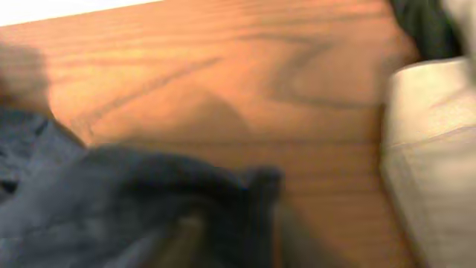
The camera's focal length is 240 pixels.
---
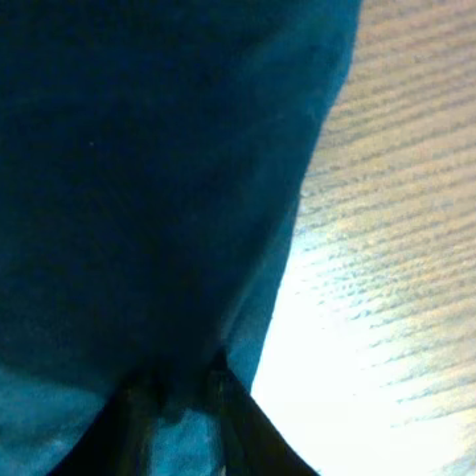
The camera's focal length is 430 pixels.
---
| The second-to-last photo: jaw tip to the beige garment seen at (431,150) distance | 9.4 cm |
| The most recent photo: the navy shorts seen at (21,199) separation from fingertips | 5.8 cm |
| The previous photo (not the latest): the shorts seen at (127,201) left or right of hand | left |
